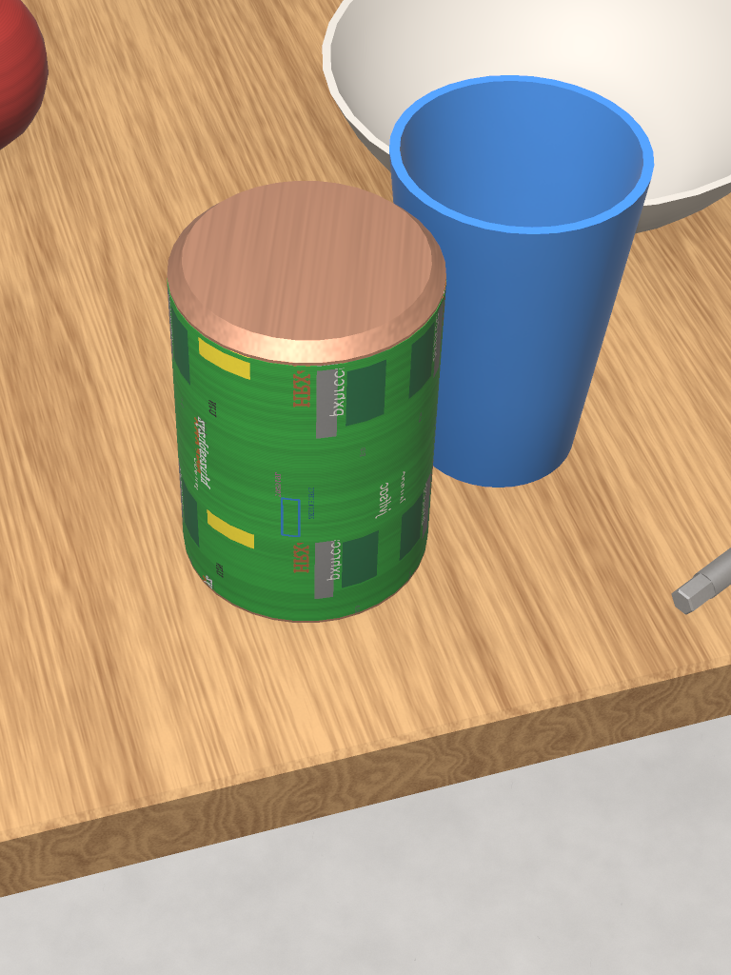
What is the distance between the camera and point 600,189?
1.867 ft

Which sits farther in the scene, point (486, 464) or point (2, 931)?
point (2, 931)

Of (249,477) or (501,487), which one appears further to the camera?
(501,487)

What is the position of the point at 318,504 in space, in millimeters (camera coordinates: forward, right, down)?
(518, -13, 5)

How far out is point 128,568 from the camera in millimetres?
572

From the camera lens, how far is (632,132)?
1.793 ft

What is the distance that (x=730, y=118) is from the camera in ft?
2.322

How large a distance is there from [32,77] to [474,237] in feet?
0.773

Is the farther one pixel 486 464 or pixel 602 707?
pixel 486 464

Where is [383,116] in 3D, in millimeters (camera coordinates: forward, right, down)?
(705, 7, -137)

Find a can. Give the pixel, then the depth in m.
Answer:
[306,396], 0.489 m

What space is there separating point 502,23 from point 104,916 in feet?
2.718

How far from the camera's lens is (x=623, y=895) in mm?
1393

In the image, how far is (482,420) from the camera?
1.886 ft

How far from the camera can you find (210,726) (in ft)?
1.746

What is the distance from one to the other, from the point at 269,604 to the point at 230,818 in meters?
0.062

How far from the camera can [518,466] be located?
59.2 cm

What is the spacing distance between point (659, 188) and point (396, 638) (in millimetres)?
233
